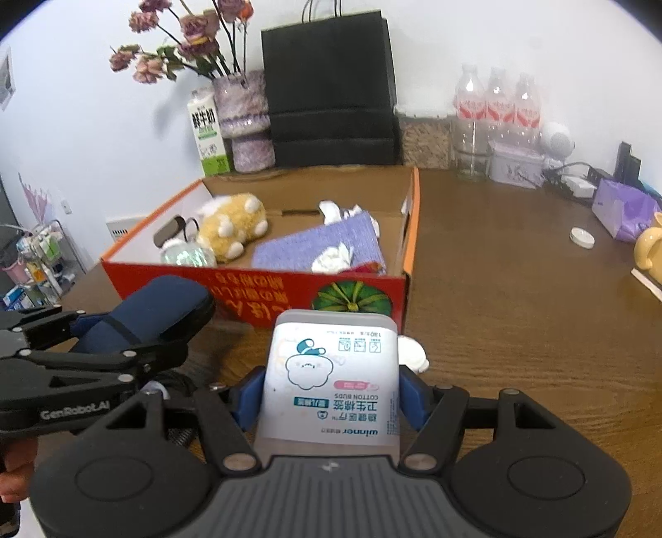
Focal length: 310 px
What's the z-distance of the black paper bag seen at <332, 91> from the camera? Answer in inches. Just the number.
19

From this vantage point, how far off is the flower vase seen at <245, 116>? Answer in inches. Just the number.
22

Depth-wise, which is further back, the surface at <92, 411> or the brown table seen at <517, 311>?
brown table seen at <517, 311>

The plush toy seen at <231, 227> closer than the milk carton seen at <206, 132>?
Yep.

How far do you reckon the flower vase seen at <245, 116> is from the plush toy seen at <231, 227>? Answer in inches. Just the number.
15

Tell me the distance between the surface at <577, 170> and the black paper bag seen at <332, 91>. Answer in inches. Just the number.
22

